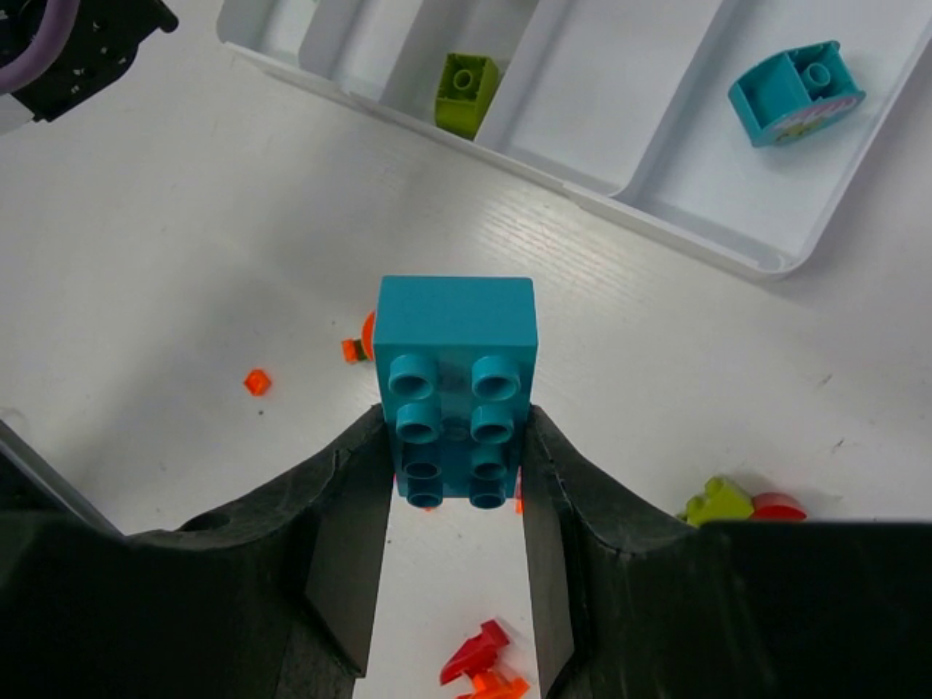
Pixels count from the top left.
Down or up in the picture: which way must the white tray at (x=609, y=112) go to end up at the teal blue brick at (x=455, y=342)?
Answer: down
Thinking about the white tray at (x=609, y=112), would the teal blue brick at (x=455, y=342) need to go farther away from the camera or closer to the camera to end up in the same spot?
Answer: farther
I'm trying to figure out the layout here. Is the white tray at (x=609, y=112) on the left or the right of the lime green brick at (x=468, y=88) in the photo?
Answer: right
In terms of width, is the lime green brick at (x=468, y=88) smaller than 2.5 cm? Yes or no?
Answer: no
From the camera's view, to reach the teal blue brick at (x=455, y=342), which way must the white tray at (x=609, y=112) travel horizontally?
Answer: left
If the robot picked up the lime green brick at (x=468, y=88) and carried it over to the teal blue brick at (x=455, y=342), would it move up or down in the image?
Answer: down
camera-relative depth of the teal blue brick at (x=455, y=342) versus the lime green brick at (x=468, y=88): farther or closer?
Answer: closer
